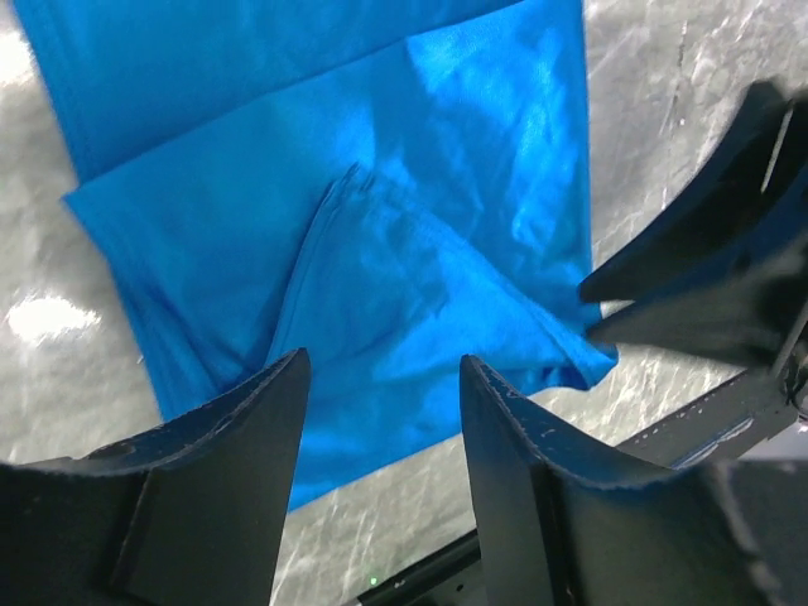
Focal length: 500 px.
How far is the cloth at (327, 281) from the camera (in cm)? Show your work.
Actual size ≈ 24.7 cm
Edges: (144, 357), (587, 174)
Apparent size = √((587 - 144)² + (357 - 174)²) = 479 px
Depth = focal length × actual size / apparent size = 500 × 24.7 / 479 = 25.8 cm
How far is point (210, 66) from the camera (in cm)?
17.9
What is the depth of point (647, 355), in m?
0.395
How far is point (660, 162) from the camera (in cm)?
32.8
